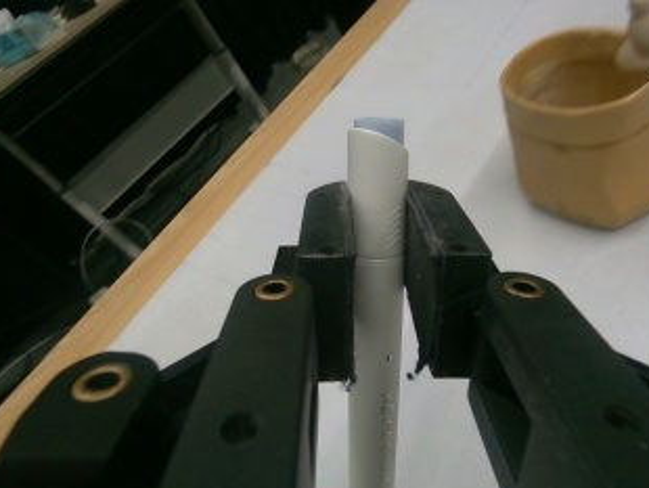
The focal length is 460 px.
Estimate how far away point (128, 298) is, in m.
0.401
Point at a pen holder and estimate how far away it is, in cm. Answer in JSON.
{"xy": [593, 114], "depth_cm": 19.7}
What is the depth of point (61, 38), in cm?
97.8
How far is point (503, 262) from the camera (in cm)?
26.0
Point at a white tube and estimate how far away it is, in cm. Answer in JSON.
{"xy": [377, 153], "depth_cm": 9.2}
